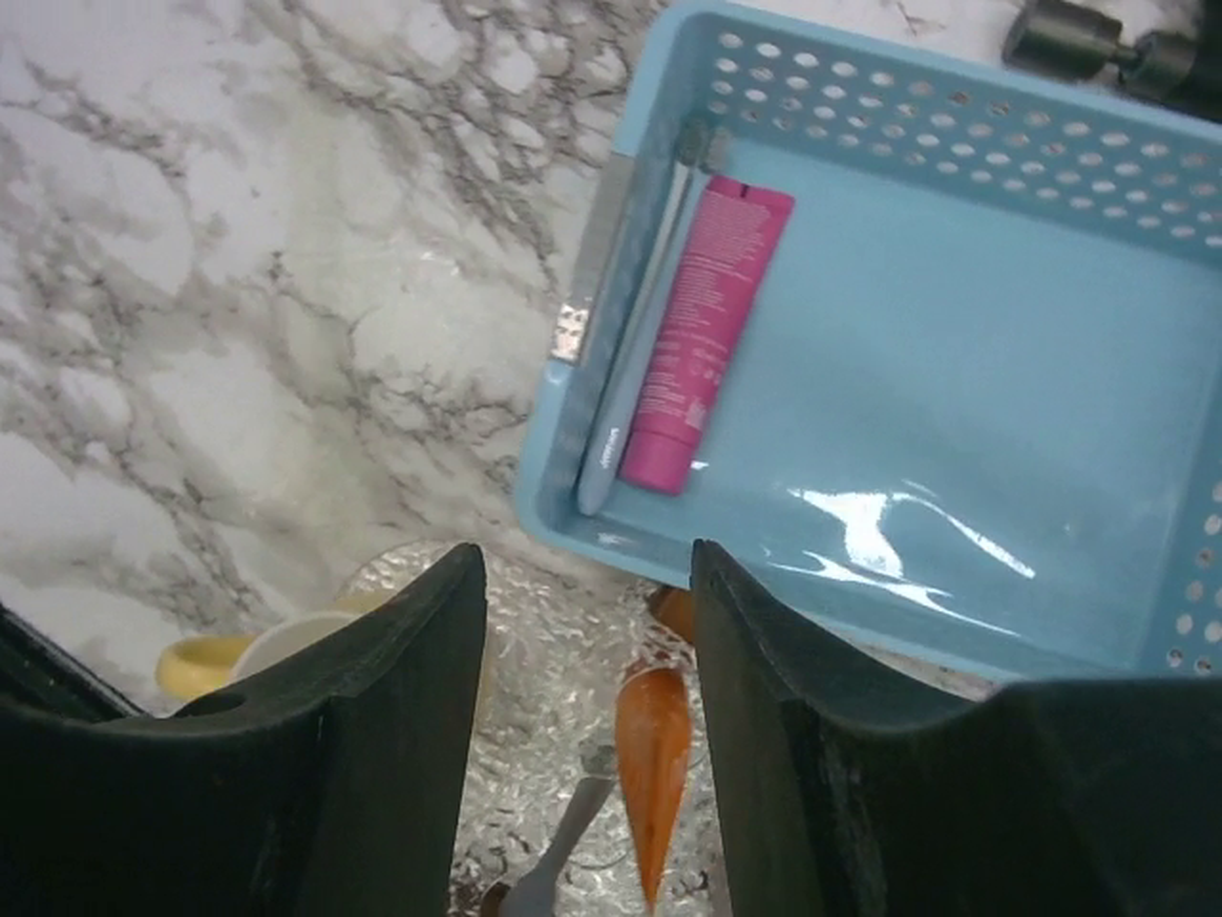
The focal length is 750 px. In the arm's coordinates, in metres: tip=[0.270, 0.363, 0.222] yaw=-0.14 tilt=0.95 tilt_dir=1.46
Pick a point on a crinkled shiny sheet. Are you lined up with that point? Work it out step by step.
Crinkled shiny sheet: at (562, 648)
Going straight down, the gripper lands at: (617, 545)
Error right in the picture: about -0.030 m
Error up in the picture: about -0.050 m
Picture right, in the arm's axes = (cos(yaw), sin(yaw)) = (cos(-0.14), sin(-0.14)) = (0.990, -0.140)
Picture up, in the arm's axes = (-sin(yaw), cos(yaw)) = (0.140, 0.990)
Move = error right * picture right + error up * picture up = -0.030 * (0.990, -0.140) + (-0.050) * (0.140, 0.990) = (-0.037, -0.045) m
Target = tip + move = (0.270, 0.363) + (-0.037, -0.045) = (0.233, 0.318) m
Distance to move = sqrt((-0.037)^2 + (-0.045)^2) = 0.058 m
Lined up (within 0.02 m)? 0.058 >= 0.02, so no
